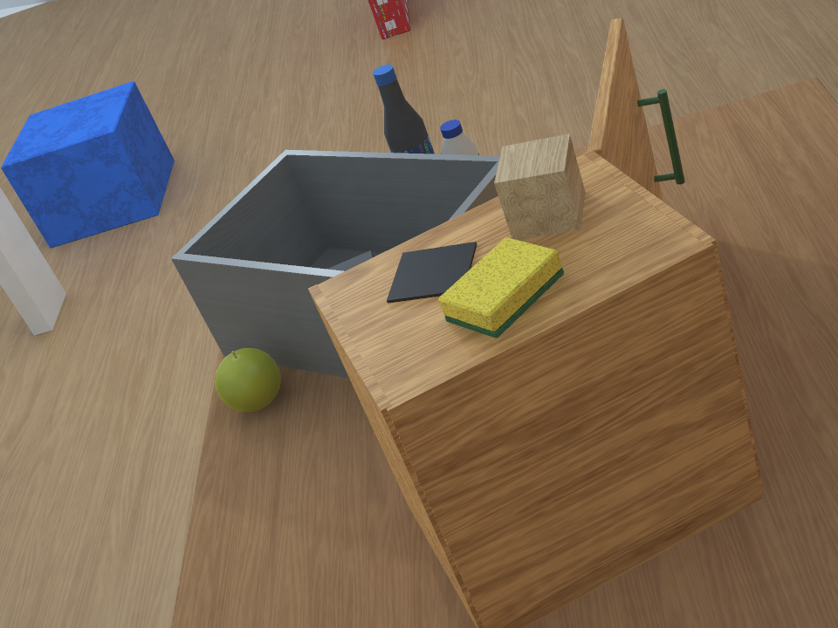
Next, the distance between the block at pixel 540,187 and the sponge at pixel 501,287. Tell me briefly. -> approx 0.4 ft
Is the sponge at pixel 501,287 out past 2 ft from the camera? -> yes
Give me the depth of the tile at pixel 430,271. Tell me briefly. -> 3.2 ft from the camera.
